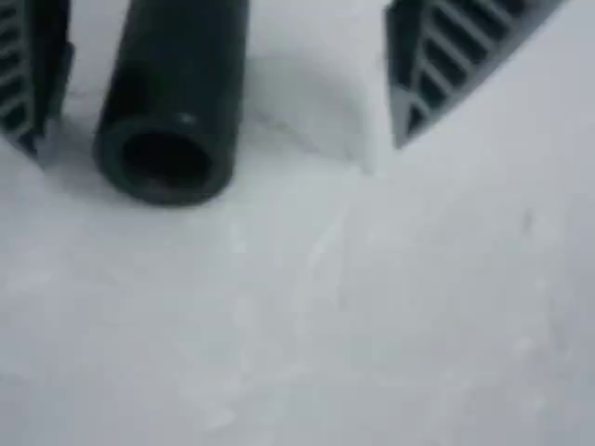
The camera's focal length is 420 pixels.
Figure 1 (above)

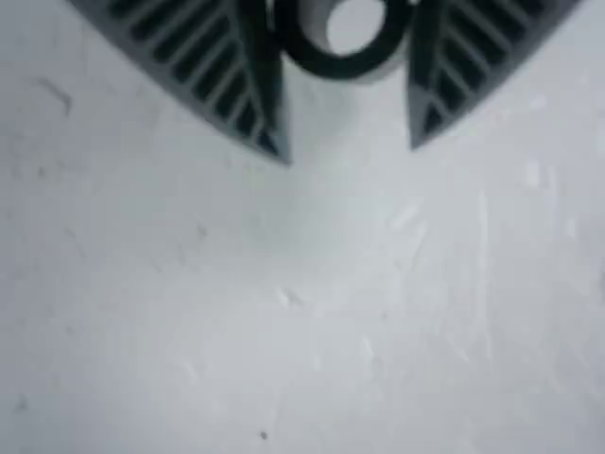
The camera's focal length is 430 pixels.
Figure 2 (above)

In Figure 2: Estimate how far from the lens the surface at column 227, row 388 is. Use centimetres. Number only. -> 17.8
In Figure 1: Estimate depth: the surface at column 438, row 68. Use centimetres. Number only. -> 9.8
